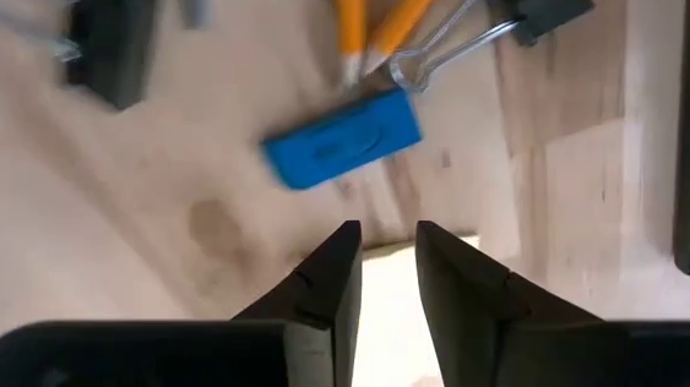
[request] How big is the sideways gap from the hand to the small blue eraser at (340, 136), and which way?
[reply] 1.6cm to the left
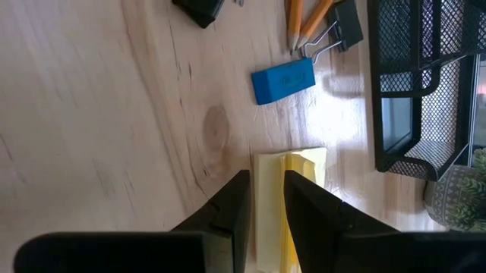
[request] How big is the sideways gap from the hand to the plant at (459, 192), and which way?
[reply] 26.5cm to the right
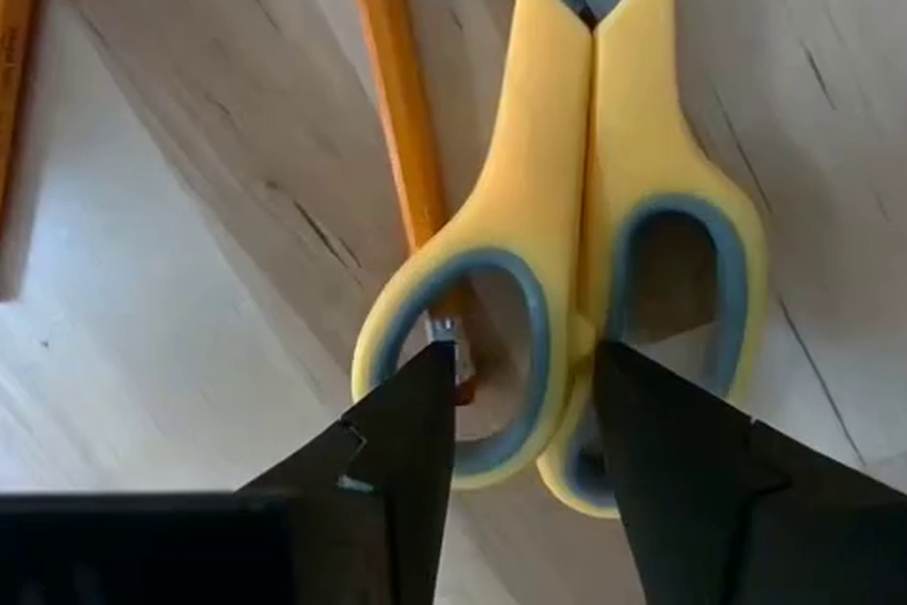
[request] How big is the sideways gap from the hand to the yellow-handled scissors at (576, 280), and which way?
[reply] 0.6cm to the right
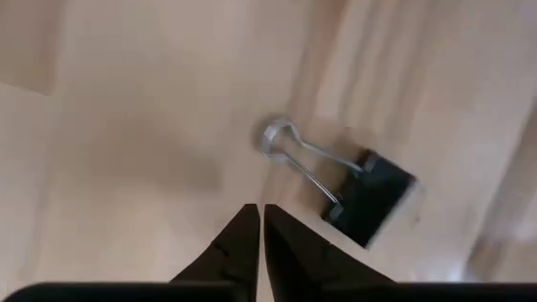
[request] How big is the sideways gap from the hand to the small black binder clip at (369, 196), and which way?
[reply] 3.9cm to the right
